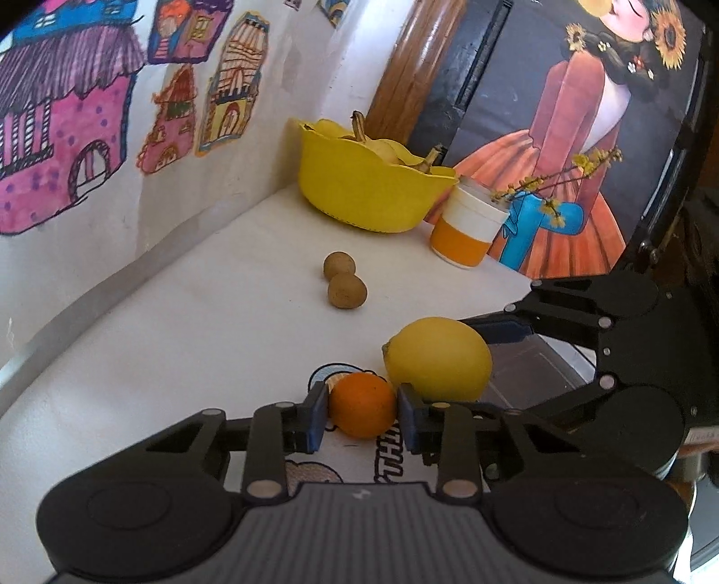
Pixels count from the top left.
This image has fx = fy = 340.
- whether the surface at [78, 332] is farther from the viewer than the orange-and-white cup at pixel [468, 229]
Answer in JSON.
- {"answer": false}
- How far from the camera would you say the painting at pixel [575, 135] is (centimetres)? Answer in JSON.
- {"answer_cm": 58.6}
- Seen from the camera, which is farther off, the surface at [126, 207] or the surface at [343, 40]? Answer in JSON.
- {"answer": "surface at [343, 40]"}
- camera to the surface at [83, 389] distance pls
I need it in centimetres. Answer in JSON.
- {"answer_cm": 10.4}
- How far are the painting at pixel [575, 135] and the surface at [83, 389] from each other (centimetres)? Answer in JSON.
- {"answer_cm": 90.9}
- Find the distance between the small orange at pixel [362, 405] and the camera. I need it in centimetres. Answer in JSON.
- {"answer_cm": 14.4}
